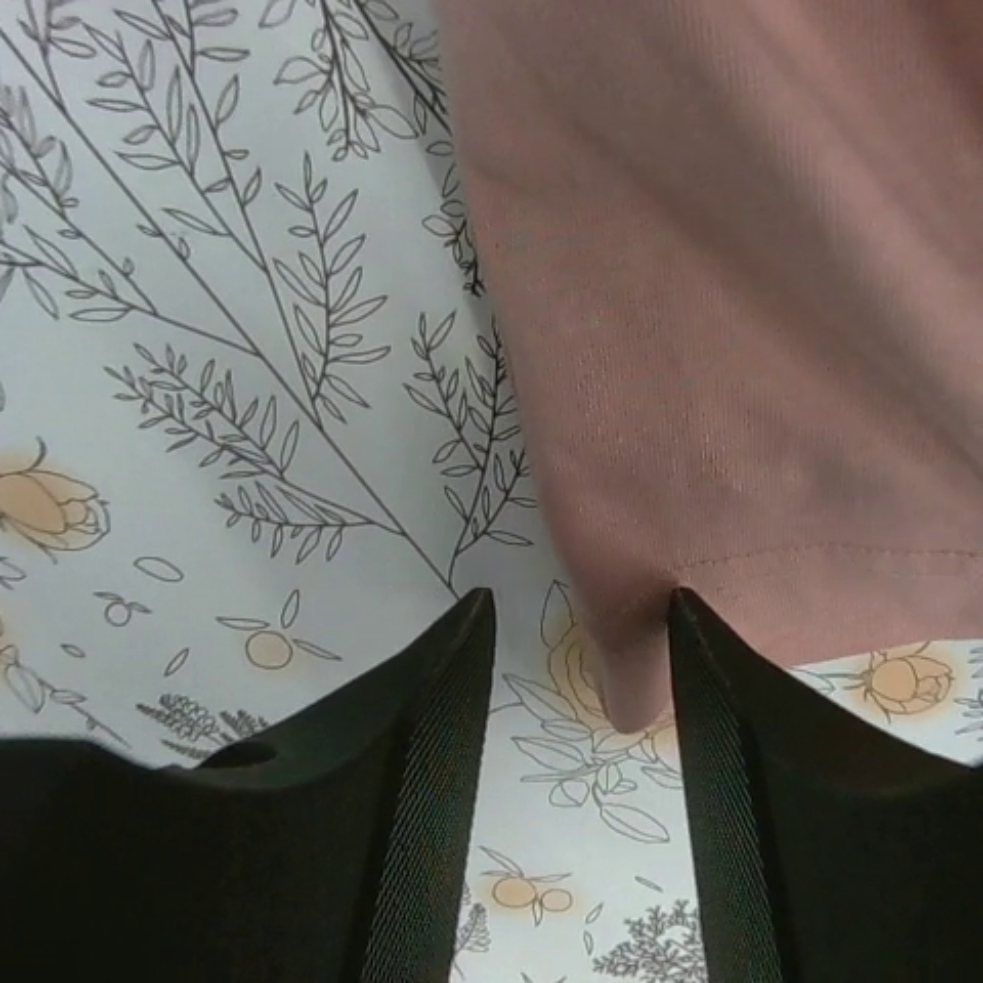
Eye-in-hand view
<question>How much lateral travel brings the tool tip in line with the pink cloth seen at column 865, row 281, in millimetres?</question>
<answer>43 right</answer>
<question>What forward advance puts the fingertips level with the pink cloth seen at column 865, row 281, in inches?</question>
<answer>0.8</answer>
